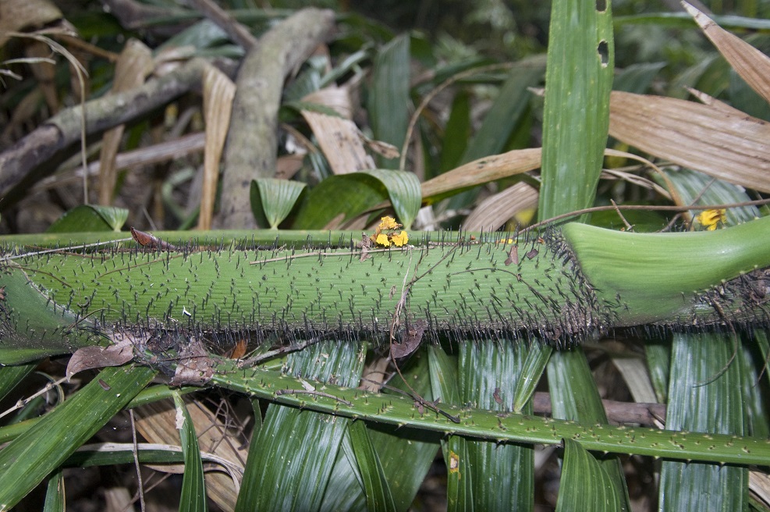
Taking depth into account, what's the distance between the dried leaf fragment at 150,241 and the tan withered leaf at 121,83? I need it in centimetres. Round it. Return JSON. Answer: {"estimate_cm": 16}
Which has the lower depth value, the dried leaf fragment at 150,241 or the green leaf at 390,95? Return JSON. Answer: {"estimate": "dried leaf fragment"}
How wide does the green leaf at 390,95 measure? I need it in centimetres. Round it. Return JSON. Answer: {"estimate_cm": 2}
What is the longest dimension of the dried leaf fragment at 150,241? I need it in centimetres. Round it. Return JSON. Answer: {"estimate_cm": 2}
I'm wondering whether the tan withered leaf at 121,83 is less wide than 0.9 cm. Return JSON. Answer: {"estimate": false}
